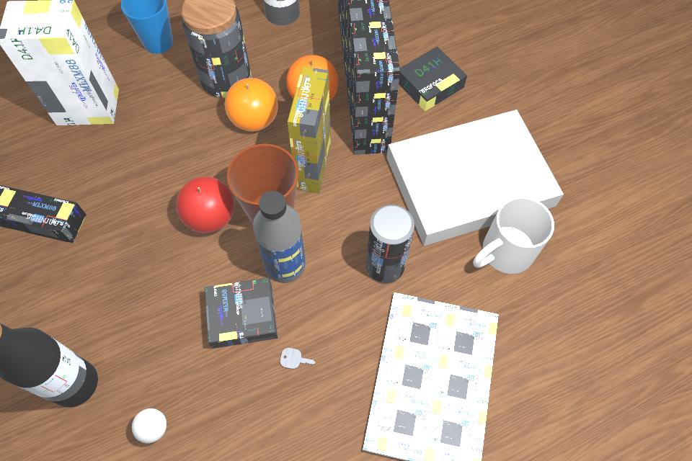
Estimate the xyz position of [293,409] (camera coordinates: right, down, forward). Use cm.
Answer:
(-6.6, 22.3, 76.3)

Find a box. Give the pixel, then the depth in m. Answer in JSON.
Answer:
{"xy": [240, 312], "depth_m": 0.789}

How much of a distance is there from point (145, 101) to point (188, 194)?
0.244 m

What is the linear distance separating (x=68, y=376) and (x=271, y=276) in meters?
0.273

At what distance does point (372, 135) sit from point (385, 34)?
148mm

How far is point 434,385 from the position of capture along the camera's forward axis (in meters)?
0.767

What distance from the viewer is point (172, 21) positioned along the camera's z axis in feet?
3.429

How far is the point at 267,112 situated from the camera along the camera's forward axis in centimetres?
90.0

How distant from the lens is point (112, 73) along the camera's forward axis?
99.6 centimetres

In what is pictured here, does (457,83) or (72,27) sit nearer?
(72,27)

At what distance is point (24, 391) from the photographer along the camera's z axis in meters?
0.771

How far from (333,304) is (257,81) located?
34.7cm

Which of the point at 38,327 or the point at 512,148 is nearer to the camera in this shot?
the point at 38,327

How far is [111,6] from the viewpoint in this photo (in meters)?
1.060

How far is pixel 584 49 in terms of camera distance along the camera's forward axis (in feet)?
3.360

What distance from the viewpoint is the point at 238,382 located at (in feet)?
2.551

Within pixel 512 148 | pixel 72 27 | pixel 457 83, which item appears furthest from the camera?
pixel 457 83

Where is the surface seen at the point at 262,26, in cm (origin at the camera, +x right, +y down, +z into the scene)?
(-14.2, -34.7, 104.2)
